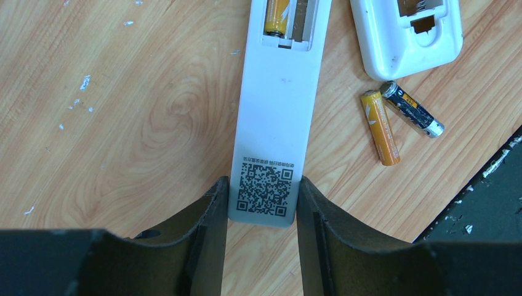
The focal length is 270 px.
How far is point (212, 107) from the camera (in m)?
0.144
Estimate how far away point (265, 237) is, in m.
0.072
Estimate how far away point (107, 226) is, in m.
0.152
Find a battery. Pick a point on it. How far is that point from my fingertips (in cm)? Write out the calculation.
Where the fingertips would meet: at (263, 181), depth ≈ 14.9 cm
Battery: at (396, 95), depth ≈ 14.2 cm
Forward = object depth - fingertip depth = 14.2 - 14.9 = -0.7 cm
Right of the fingertips ≈ 7.1 cm
Down from the fingertips ≈ -4.7 cm
Straight-line distance = sqrt(forward^2 + right^2 + down^2) = sqrt((-0.7)^2 + 7.1^2 + (-4.7)^2) = 8.5 cm
